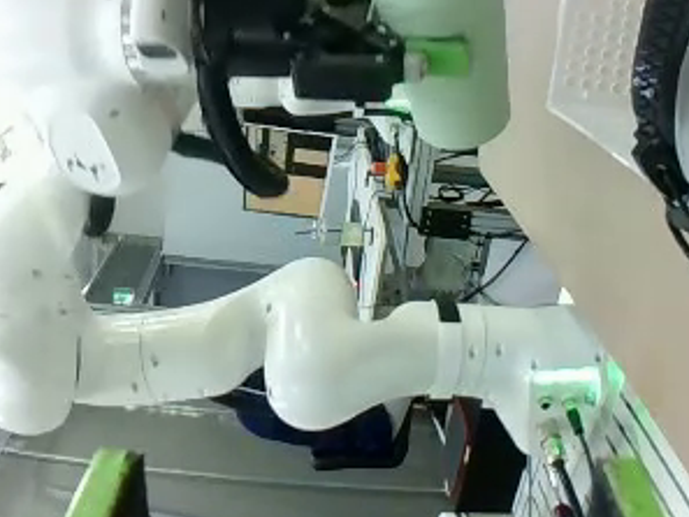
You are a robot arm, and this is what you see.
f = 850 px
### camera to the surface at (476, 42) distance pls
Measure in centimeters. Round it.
~48 centimeters.

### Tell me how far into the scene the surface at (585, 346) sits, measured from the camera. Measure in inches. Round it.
~36 inches.

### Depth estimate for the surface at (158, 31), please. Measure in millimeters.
~449 millimeters.

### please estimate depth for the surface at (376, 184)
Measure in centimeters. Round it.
~231 centimeters.

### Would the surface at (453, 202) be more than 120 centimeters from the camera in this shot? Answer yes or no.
Yes.

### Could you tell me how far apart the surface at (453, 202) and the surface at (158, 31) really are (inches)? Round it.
~73 inches.

